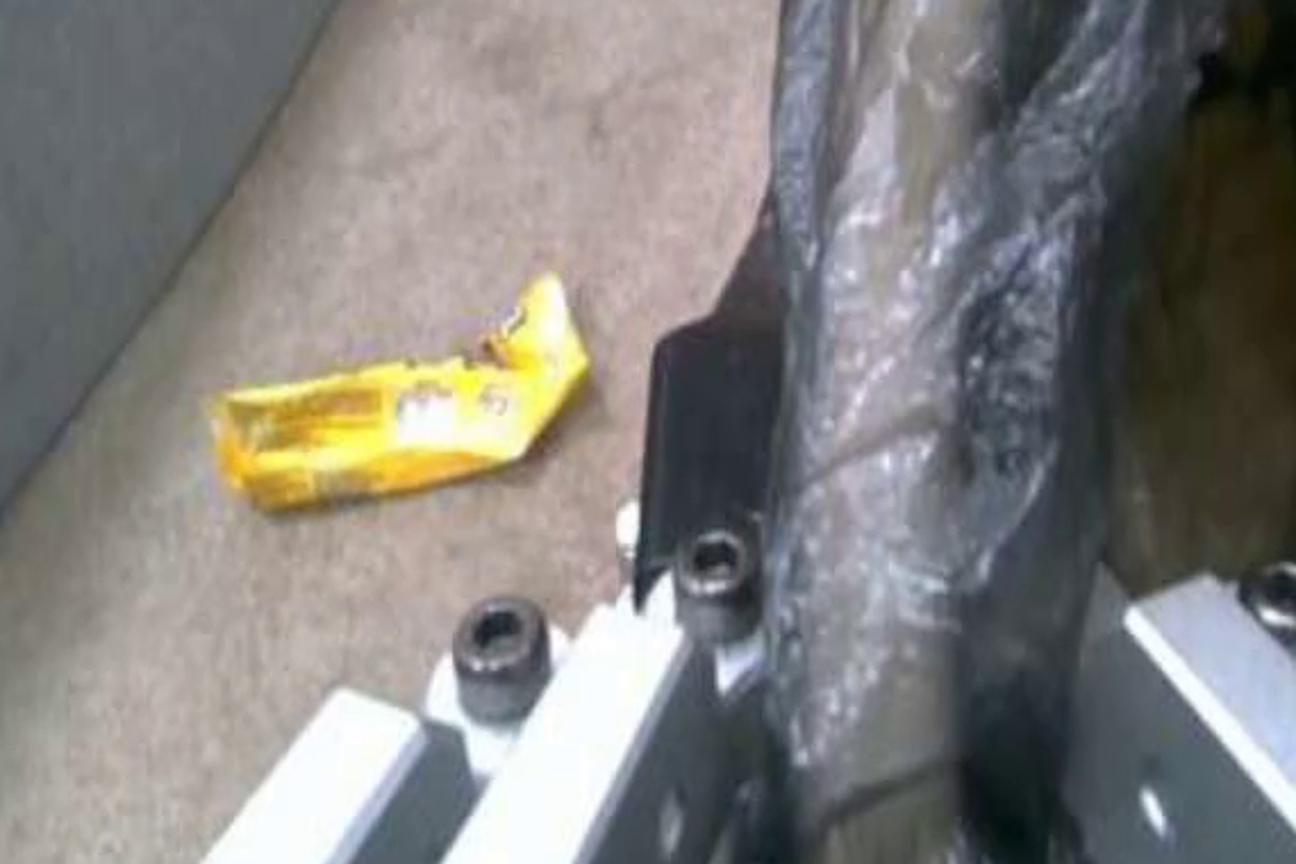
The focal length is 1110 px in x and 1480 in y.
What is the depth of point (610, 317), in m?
0.633
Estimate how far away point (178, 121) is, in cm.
66.0
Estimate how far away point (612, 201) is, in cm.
68.1
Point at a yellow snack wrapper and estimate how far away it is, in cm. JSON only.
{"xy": [403, 426], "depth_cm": 56.9}
